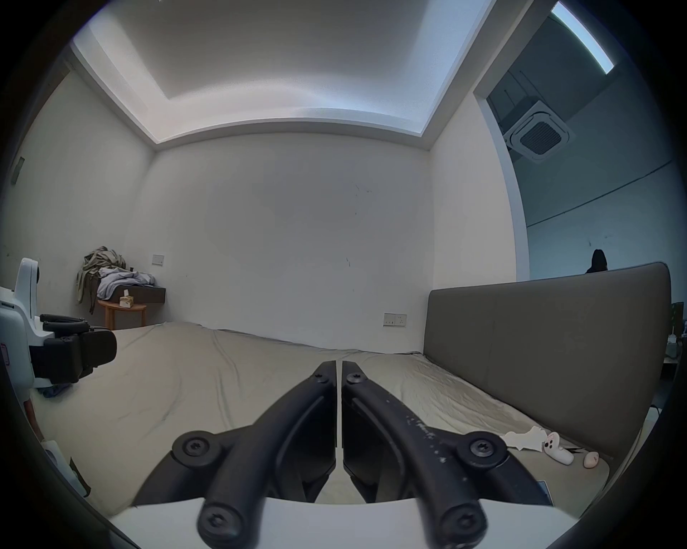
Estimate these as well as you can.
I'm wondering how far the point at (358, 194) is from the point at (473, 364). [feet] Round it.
5ft

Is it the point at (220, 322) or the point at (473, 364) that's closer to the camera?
the point at (473, 364)

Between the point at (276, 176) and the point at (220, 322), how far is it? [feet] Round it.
4ft

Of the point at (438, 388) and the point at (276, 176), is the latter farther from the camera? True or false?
true

